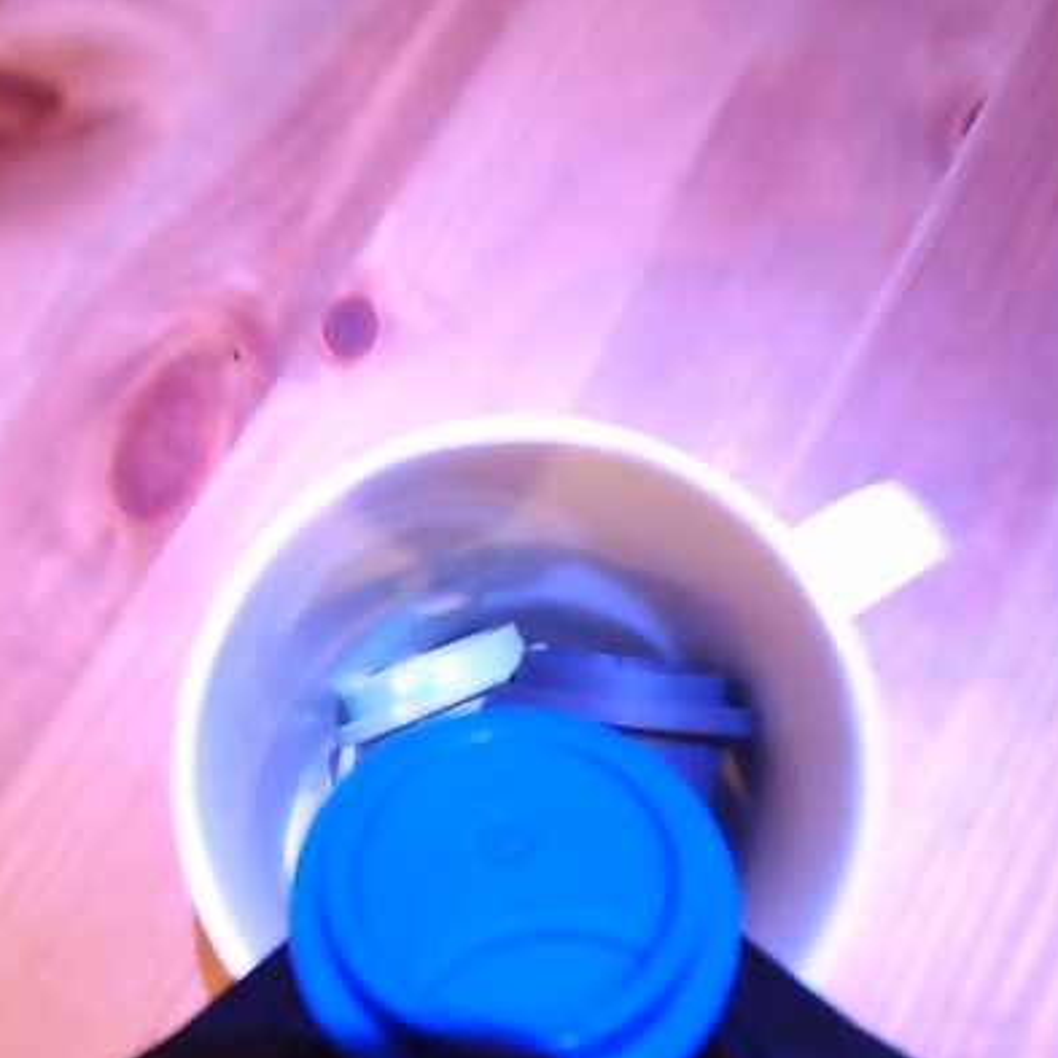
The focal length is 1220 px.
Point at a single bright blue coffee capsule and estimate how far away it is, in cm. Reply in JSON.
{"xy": [515, 919], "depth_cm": 8.1}
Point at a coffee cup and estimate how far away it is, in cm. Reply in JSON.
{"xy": [515, 529], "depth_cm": 17.7}
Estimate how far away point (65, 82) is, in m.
0.25
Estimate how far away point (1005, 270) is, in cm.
23.9
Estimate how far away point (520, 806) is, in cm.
8.7
